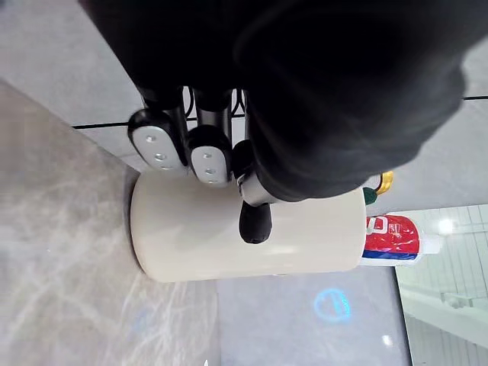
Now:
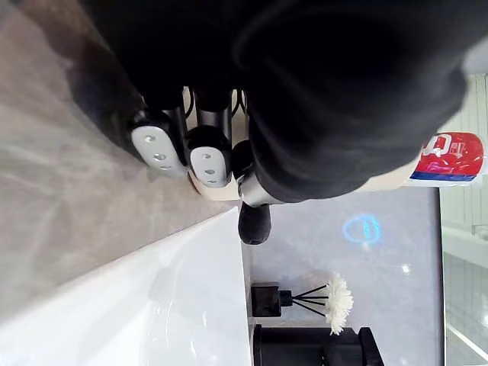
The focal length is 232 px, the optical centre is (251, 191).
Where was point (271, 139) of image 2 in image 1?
on the gripper
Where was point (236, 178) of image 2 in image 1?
on the gripper
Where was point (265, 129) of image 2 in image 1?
on the gripper
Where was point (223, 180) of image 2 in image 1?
on the gripper
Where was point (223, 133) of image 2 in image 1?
on the gripper
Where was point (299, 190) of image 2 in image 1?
on the gripper
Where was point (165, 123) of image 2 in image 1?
on the gripper
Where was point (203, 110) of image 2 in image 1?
on the gripper
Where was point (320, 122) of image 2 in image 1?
on the gripper
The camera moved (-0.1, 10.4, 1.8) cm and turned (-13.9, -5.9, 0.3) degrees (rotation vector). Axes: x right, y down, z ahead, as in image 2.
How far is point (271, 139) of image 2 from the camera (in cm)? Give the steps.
In image 1: it moves with the camera, so can't triangulate
Depth by eye ≈ 6.7 cm
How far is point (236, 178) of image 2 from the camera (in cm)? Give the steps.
In image 1: it moves with the camera, so can't triangulate
Depth by eye ≈ 12.1 cm
